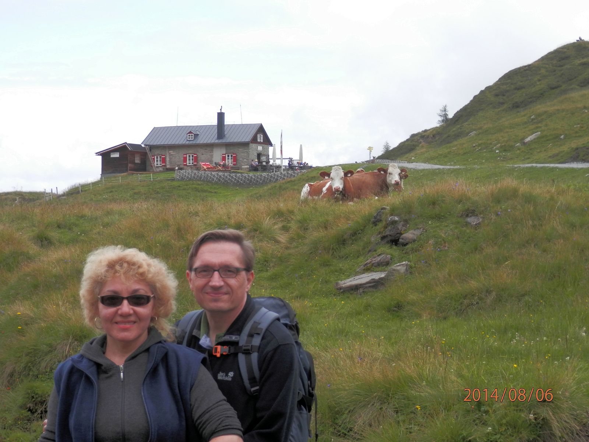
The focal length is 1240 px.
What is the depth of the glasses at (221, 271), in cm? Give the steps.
Edges: (191, 270), (247, 270)
True size ≈ 15.0 cm
Size in pixels = 247 - 191 = 56 px
Distance from the camera = focal length * true size / size in pixels = 1240 * 15.0 / 56 = 332.1 cm
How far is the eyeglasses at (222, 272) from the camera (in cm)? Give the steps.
Edges: (191, 270), (247, 270)
True size ≈ 15.2 cm
Size in pixels = 247 - 191 = 56 px
Distance from the camera = focal length * true size / size in pixels = 1240 * 15.2 / 56 = 336.6 cm
